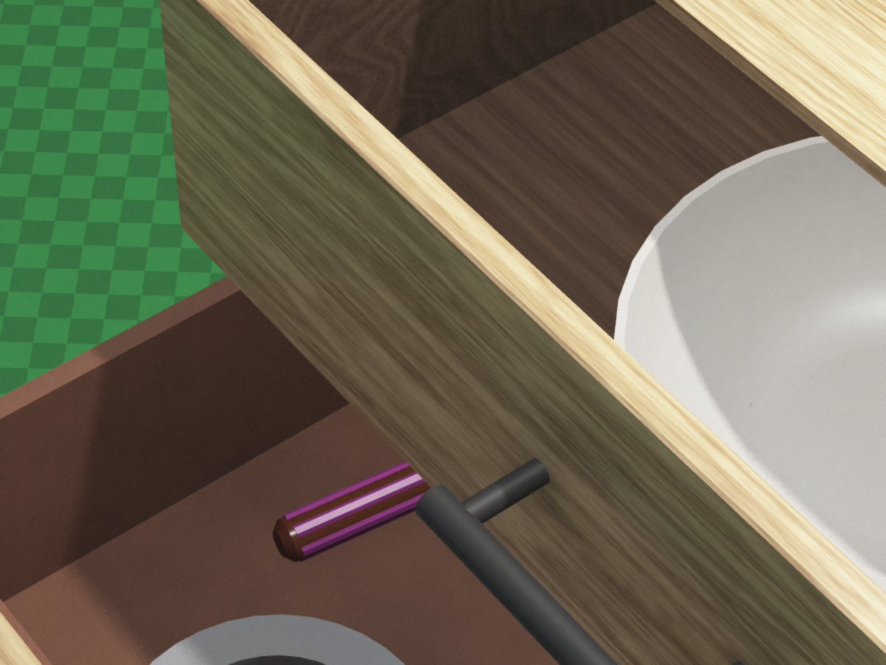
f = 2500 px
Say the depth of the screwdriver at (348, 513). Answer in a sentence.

The screwdriver at (348, 513) has a depth from the camera of 87.8 cm.

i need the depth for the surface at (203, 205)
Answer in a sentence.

By my estimate, the surface at (203, 205) is 79.5 cm from the camera.

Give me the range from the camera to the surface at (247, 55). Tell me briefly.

The camera depth at the surface at (247, 55) is 71.3 cm.

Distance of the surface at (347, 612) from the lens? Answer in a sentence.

The camera sees the surface at (347, 612) at a depth of 86.9 cm.

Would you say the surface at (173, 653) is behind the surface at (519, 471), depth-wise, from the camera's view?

yes

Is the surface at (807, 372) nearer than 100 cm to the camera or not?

yes

